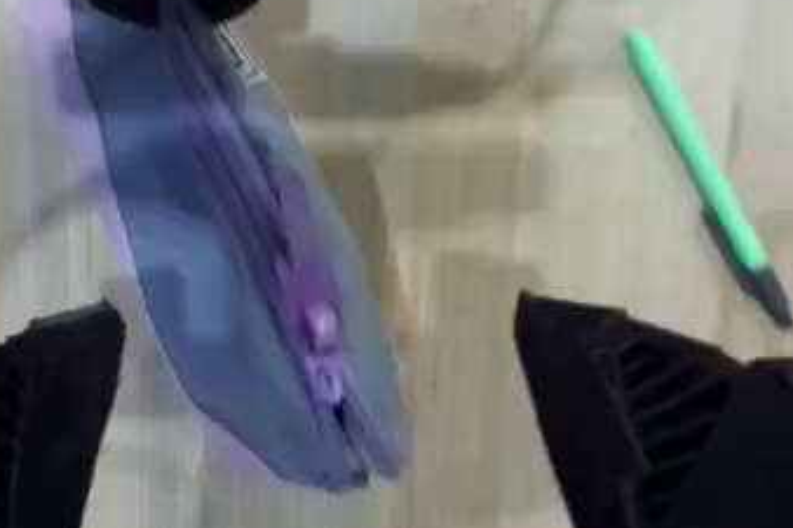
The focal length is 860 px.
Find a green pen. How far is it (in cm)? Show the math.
Pixel: (730, 226)
Edge pixels: (633, 32), (781, 328)
Span in pixels = √((781 - 633)² + (328 - 32)²) = 331 px
Actual span ≈ 14.5 cm
Depth = focal length · actual span / span in pixels = 860 · 14.5 / 331 = 37.7 cm
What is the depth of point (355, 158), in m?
0.362
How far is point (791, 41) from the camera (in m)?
0.357
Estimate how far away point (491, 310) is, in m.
0.376
